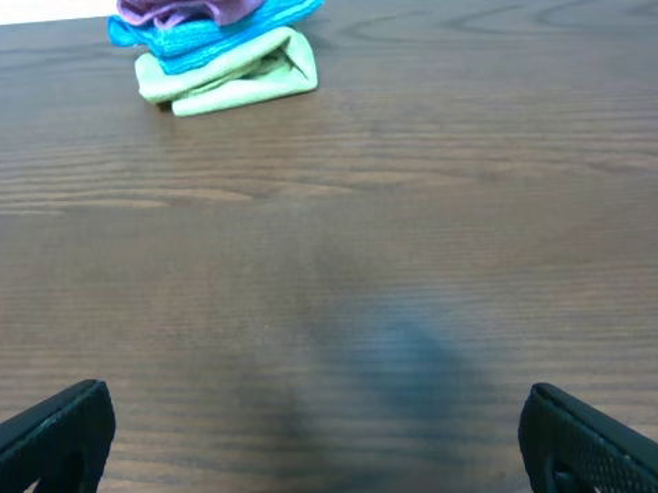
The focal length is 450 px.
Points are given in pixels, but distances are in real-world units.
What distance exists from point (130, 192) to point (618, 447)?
32.7 cm

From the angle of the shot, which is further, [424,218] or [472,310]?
[424,218]

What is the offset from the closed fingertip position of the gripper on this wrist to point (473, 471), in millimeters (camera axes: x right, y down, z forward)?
(68, 65, 102)

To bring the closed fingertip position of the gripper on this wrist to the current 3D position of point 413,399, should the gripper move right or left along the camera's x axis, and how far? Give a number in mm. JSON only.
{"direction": "right", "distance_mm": 46}

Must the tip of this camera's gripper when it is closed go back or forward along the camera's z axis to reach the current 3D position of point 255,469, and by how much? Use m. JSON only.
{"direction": "forward", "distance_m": 0.104}

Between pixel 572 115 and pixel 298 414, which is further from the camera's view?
pixel 572 115

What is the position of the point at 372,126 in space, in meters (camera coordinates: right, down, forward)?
(0.035, -0.098, 0.365)

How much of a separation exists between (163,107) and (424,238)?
0.267m

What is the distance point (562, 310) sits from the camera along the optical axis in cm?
24.8

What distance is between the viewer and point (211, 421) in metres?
0.214

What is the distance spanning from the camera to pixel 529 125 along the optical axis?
1.175 ft

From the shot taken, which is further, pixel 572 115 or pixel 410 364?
pixel 572 115

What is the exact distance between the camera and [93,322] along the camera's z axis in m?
0.252

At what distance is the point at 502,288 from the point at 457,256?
0.032 m

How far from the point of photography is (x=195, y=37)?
1.133ft

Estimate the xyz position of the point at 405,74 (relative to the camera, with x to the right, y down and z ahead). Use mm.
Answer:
(70, -160, 416)

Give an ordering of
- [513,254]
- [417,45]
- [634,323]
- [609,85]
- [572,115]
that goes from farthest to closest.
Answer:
[417,45]
[609,85]
[572,115]
[513,254]
[634,323]

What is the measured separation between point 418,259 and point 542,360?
3.40 inches

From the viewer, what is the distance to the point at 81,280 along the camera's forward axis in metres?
0.273

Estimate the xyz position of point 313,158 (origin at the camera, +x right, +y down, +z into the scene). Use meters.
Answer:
(-0.013, -0.068, 0.342)

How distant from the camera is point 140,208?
313 mm

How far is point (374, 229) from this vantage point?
292mm

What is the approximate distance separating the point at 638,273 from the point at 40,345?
345mm

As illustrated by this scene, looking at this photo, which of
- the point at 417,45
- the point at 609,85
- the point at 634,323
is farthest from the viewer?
the point at 417,45

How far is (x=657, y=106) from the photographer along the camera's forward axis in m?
0.369

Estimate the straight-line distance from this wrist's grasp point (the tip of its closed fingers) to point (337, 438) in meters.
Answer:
0.126

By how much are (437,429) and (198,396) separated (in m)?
0.118
